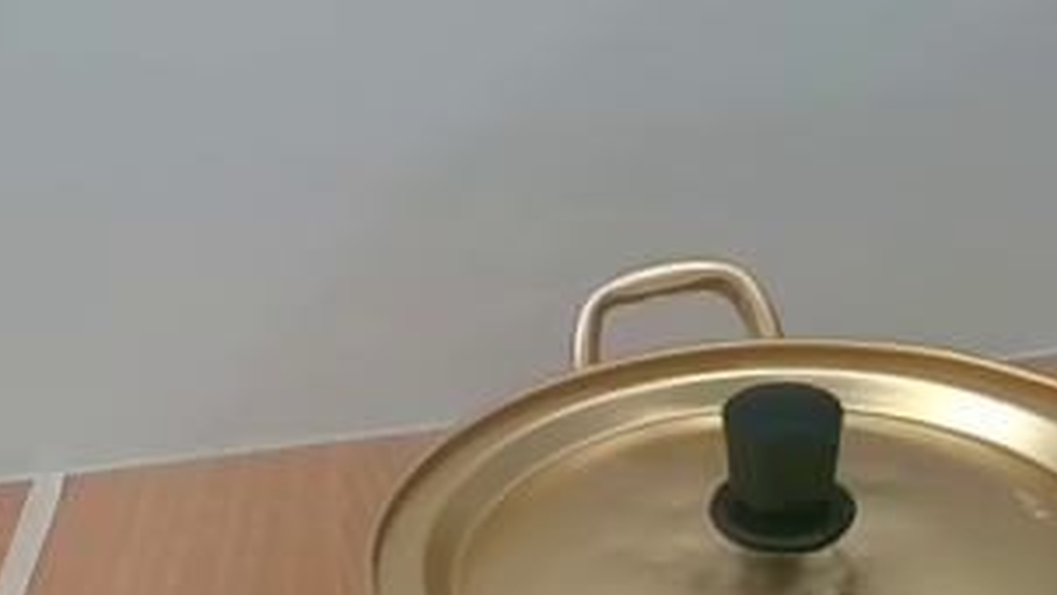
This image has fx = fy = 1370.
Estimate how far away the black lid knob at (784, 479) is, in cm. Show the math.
True size: about 3.3 cm
Endpoints: (784, 383), (784, 551)
Size in pixels = 551 - 383 = 168 px
Depth = focal length * true size / size in pixels = 1370 * 3.3 / 168 = 26.9 cm
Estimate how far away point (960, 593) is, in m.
0.250
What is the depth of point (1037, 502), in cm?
27.5
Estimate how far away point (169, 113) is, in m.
0.434
